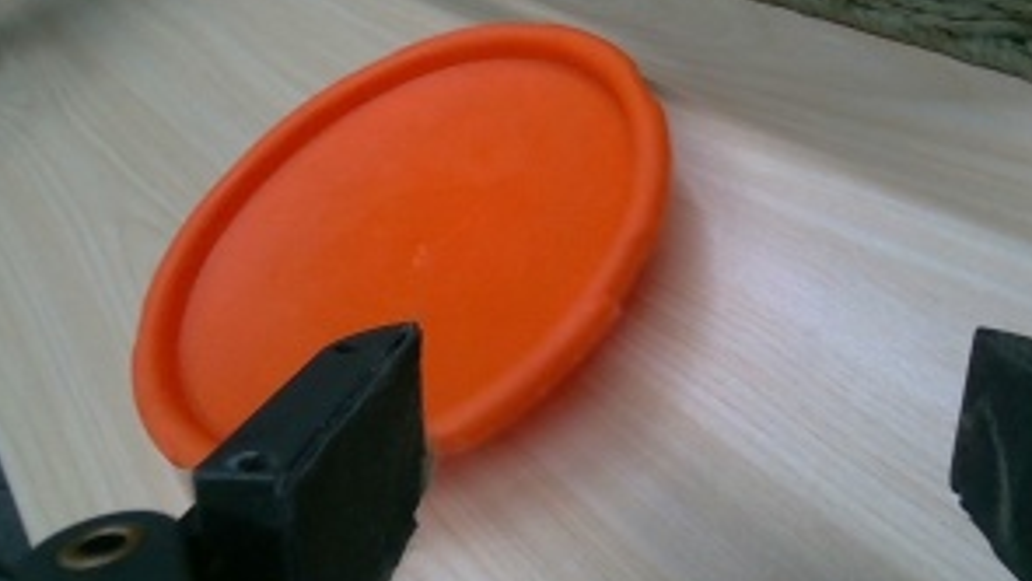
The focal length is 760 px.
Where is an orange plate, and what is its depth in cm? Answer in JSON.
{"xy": [442, 201], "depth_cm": 21.8}
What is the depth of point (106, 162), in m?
0.309
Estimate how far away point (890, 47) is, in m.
0.199
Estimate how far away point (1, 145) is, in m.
0.352
